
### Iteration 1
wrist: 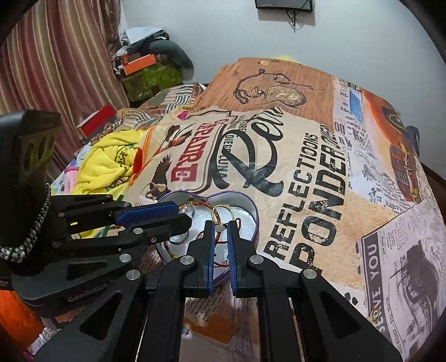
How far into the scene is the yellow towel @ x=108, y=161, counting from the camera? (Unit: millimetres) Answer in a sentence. The yellow towel @ x=108, y=161 has a depth from the camera of 398 mm.
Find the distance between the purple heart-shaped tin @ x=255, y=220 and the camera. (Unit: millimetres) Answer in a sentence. The purple heart-shaped tin @ x=255, y=220 lies at roughly 149 mm from the camera.
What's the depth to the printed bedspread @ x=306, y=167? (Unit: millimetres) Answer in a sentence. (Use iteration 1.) The printed bedspread @ x=306, y=167 appears at a camera distance of 194 mm.

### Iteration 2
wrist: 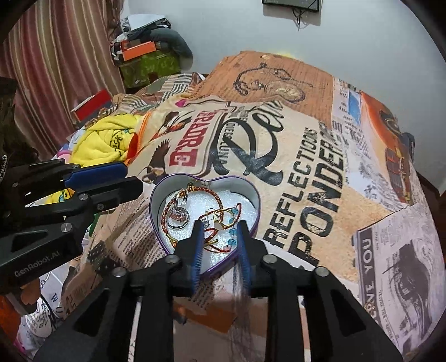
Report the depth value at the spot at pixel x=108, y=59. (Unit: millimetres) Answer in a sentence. From the lens, the spot at pixel x=108, y=59 is about 1074 mm away.
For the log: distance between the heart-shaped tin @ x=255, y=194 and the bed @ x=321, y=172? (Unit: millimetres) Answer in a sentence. The distance of the heart-shaped tin @ x=255, y=194 from the bed @ x=321, y=172 is about 104 mm.
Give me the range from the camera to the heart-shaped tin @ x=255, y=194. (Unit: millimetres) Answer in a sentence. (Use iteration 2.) By my estimate, the heart-shaped tin @ x=255, y=194 is 152 mm from the camera.
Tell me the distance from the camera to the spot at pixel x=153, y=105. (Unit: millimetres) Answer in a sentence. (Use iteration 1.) Measured from the camera, the spot at pixel x=153, y=105 is 918 mm away.
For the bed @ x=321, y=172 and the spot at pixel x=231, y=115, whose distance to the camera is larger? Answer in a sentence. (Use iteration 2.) Of the bed @ x=321, y=172 and the spot at pixel x=231, y=115, the camera is farther from the spot at pixel x=231, y=115.
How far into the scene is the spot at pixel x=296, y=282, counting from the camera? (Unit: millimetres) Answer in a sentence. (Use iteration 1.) The spot at pixel x=296, y=282 has a depth from the camera of 65 mm.
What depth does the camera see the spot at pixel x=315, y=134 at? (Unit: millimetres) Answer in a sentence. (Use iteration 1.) The spot at pixel x=315, y=134 has a depth from the camera of 251 mm.
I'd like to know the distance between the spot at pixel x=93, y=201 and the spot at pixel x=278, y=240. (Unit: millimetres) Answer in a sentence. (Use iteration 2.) The distance of the spot at pixel x=93, y=201 from the spot at pixel x=278, y=240 is about 161 mm.
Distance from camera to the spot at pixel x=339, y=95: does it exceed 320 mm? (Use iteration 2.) Yes.
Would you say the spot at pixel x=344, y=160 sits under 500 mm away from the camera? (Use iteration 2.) Yes.
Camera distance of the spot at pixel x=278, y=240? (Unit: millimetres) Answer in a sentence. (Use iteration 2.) The camera sees the spot at pixel x=278, y=240 at a depth of 158 mm.
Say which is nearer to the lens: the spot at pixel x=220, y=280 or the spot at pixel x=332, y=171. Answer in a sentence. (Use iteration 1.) The nearer to the camera, of the spot at pixel x=220, y=280 and the spot at pixel x=332, y=171, is the spot at pixel x=220, y=280.
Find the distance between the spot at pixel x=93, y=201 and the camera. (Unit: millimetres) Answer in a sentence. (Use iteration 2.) Looking through the camera, the spot at pixel x=93, y=201 is about 85 mm away.
